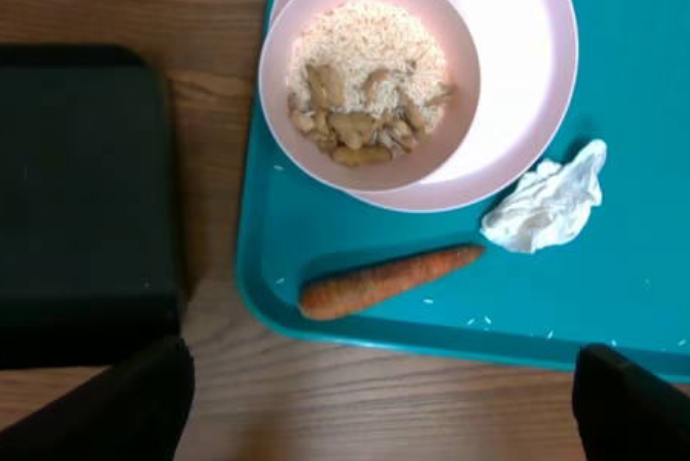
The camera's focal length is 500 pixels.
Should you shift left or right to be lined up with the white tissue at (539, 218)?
For the white tissue at (539, 218), it's right.
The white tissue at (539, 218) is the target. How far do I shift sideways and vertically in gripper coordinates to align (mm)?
It's 99 mm right and 87 mm down in the gripper's frame.
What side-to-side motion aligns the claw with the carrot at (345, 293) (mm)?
That's 26 mm left.
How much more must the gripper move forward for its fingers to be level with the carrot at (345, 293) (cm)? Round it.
19 cm or so.
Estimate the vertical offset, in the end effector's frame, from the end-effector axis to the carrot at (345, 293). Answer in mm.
The up/down move of the end effector in its own frame that lines it up with the carrot at (345, 293) is 130 mm down.
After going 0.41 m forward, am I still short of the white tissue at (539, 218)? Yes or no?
no
